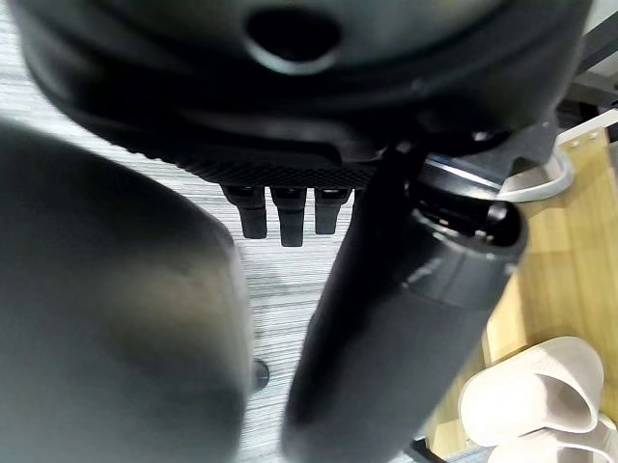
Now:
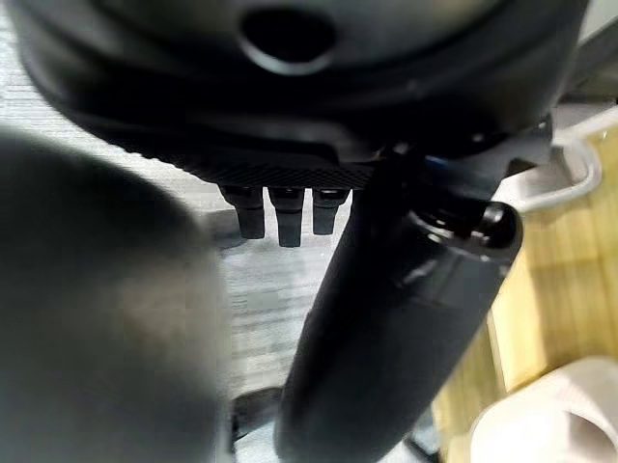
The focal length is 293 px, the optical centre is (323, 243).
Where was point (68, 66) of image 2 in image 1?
on the gripper
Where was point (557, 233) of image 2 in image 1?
[536, 227]
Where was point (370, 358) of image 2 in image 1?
on the gripper
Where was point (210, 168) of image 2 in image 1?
on the gripper
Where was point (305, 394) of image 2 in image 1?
on the gripper
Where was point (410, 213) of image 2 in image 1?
on the gripper
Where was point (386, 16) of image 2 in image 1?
on the gripper
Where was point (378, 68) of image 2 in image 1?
on the gripper
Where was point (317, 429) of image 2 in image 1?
on the gripper
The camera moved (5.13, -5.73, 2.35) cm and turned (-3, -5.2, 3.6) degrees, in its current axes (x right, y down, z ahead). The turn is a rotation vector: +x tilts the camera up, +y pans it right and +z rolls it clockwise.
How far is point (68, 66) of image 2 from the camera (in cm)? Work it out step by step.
Match in image 1: it moves with the camera, so can't triangulate
Estimated depth ≈ 4.8 cm
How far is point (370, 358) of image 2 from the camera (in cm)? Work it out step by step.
Match in image 1: it moves with the camera, so can't triangulate
Estimated depth ≈ 6.5 cm
